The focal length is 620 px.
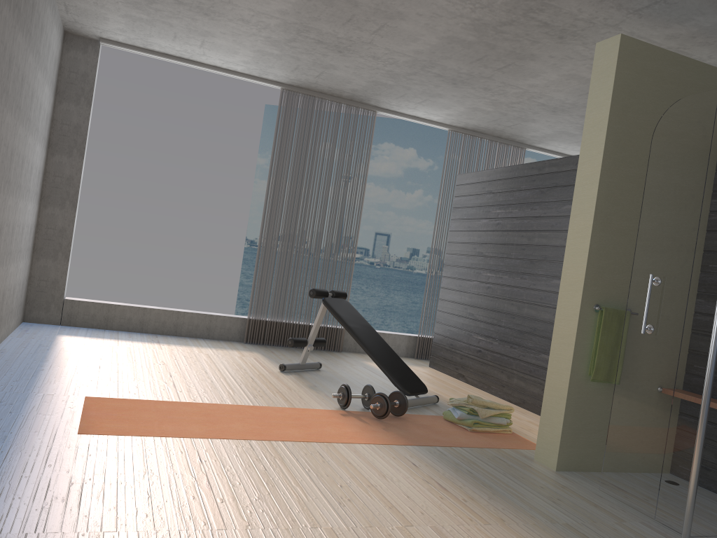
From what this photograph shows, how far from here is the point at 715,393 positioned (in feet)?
9.08

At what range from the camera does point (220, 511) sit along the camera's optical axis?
7.70 ft

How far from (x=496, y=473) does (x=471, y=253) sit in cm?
330

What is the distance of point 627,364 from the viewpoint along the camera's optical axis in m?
3.20

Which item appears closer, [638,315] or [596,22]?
[638,315]

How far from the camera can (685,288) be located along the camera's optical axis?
2930 mm

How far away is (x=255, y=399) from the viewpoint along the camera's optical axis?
418cm

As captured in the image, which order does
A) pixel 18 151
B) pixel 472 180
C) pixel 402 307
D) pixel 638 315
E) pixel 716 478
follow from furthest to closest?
pixel 402 307 > pixel 472 180 > pixel 18 151 > pixel 638 315 > pixel 716 478

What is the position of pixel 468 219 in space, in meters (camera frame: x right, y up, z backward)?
(1.15, 0.52, -6.50)

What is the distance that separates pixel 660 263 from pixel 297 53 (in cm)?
366

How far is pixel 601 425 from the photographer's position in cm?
364

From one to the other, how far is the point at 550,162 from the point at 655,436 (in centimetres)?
294

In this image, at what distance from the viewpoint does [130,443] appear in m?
2.95

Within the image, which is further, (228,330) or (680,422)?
(228,330)

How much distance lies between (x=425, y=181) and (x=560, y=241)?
3139 centimetres

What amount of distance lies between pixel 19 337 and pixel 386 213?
104 feet

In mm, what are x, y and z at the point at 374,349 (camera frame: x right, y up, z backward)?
(131, -636, -4926)

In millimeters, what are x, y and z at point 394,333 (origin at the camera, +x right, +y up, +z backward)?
(428, -761, -7374)

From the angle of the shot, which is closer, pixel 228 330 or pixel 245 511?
pixel 245 511

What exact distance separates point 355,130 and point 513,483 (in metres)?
4.59

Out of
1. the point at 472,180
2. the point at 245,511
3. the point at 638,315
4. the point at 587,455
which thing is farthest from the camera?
the point at 472,180

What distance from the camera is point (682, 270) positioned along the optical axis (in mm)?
2961

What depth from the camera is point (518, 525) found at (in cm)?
265
